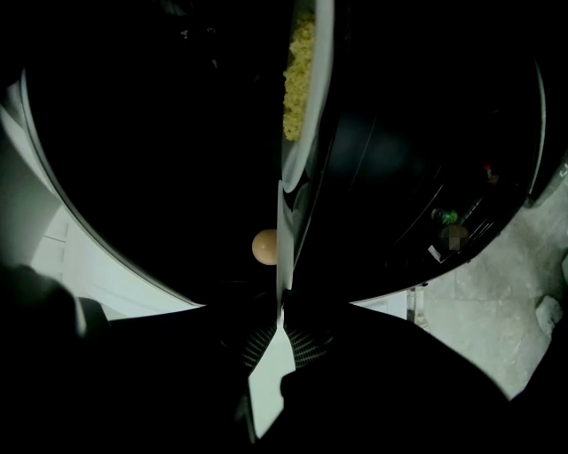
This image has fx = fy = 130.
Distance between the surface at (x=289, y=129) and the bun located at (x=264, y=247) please about 0.112 meters
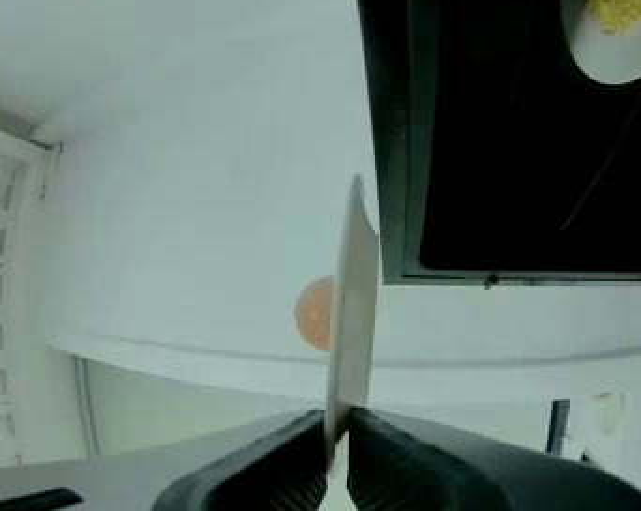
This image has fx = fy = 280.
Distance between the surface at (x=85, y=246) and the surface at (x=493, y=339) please about 1.485 meters
